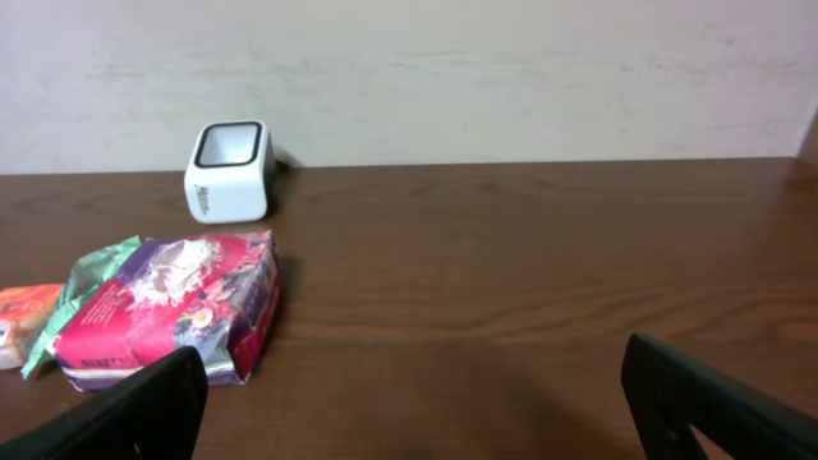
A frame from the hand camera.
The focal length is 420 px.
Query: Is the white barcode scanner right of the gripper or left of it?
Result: Left.
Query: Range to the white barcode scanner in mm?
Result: Roughly 460 mm.
